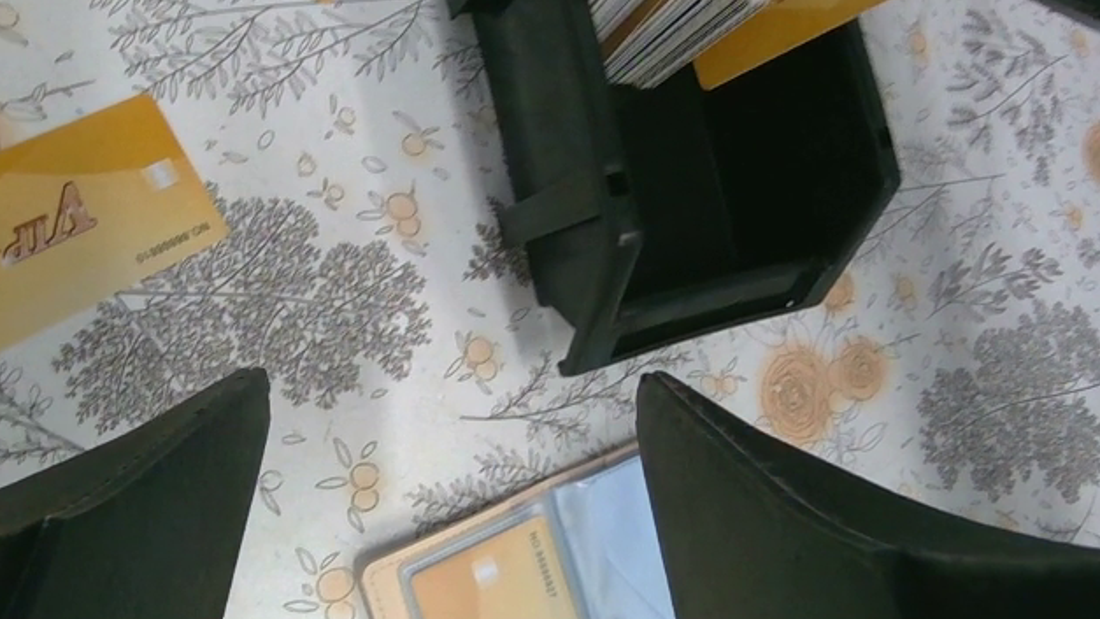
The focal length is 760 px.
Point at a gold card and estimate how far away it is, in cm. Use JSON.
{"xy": [44, 227], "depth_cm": 23.1}
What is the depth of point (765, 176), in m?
0.30
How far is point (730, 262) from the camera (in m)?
0.32
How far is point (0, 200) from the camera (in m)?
0.23
